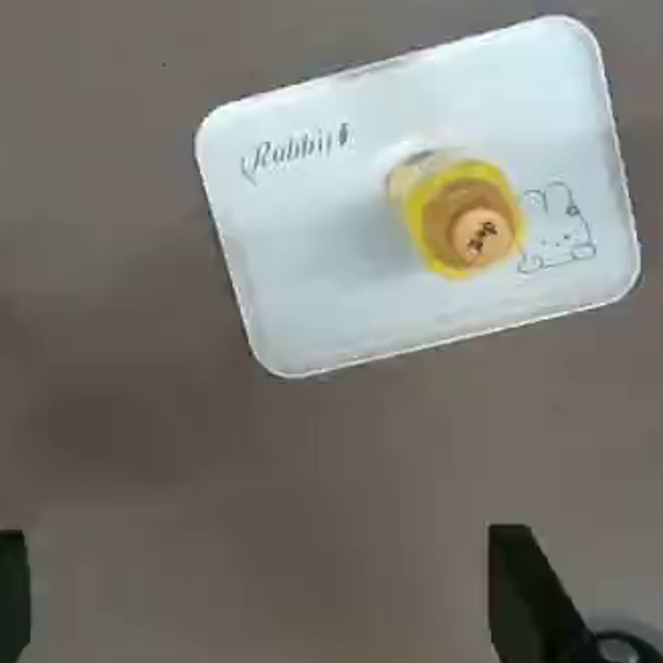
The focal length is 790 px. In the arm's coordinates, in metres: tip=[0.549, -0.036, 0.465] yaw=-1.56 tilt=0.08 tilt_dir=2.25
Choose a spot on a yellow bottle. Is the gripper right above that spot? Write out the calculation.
Yellow bottle: pixel (459, 213)
Going straight down, the gripper lands at: (337, 230)
Error right in the picture ≈ 0.068 m
Error up in the picture ≈ 0.035 m
Picture right, in the arm's axes = (cos(yaw), sin(yaw)) = (cos(-1.56), sin(-1.56)) = (0.011, -1.000)
Picture up, in the arm's axes = (-sin(yaw), cos(yaw)) = (1.000, 0.011)
Move = error right × picture right + error up × picture up = 0.068 × (0.011, -1.000) + 0.035 × (1.000, 0.011) = (0.036, -0.068) m
New position = tip + move = (0.549, -0.036) + (0.036, -0.068) = (0.585, -0.104) m
Length of the move = √(0.036² + (-0.068)²) = 0.077 m
Lined up (within 0.02 m)? 0.077 ≥ 0.02, so no
